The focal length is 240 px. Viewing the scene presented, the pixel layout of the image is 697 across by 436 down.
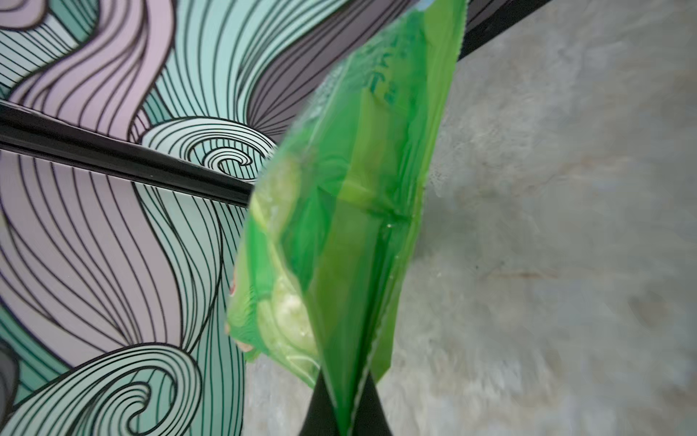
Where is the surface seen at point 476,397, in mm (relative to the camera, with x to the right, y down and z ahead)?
(71, 88, 131)

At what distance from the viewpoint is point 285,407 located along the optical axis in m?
0.23

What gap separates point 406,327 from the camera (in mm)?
163

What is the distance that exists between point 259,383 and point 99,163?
11.24 inches

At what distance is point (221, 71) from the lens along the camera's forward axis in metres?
0.22

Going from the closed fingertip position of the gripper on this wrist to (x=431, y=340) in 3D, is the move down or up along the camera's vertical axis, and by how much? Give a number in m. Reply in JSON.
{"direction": "down", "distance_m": 0.018}

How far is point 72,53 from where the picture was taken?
0.641ft

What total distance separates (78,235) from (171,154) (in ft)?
0.41

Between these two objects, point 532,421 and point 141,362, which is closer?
point 532,421

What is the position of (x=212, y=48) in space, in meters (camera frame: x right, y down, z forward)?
(-0.109, -0.135, 0.202)

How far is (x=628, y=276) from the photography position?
0.10 meters

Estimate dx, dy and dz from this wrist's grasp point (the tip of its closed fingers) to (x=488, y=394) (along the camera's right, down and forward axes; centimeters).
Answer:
(7.5, 3.3, 3.2)

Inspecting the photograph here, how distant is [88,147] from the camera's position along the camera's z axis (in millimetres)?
256

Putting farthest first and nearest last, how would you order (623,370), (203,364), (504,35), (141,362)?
1. (203,364)
2. (141,362)
3. (504,35)
4. (623,370)

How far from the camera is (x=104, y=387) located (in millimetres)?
248

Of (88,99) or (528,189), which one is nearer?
(528,189)

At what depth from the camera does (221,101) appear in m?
0.25

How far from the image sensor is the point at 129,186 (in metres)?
0.30

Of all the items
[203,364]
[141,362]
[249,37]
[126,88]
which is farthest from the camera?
[203,364]

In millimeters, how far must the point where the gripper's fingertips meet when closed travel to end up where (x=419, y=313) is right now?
80

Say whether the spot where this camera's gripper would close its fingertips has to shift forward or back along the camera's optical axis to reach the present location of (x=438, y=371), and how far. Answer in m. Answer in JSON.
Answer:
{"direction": "forward", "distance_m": 0.050}

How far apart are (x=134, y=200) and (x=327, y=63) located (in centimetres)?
27.5

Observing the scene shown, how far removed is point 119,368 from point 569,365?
381 mm

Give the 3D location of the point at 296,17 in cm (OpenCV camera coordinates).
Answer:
(-3.7, -14.6, 18.7)

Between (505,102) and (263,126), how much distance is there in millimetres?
244

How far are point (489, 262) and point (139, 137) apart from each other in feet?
1.21

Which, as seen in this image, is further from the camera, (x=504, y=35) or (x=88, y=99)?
(x=88, y=99)
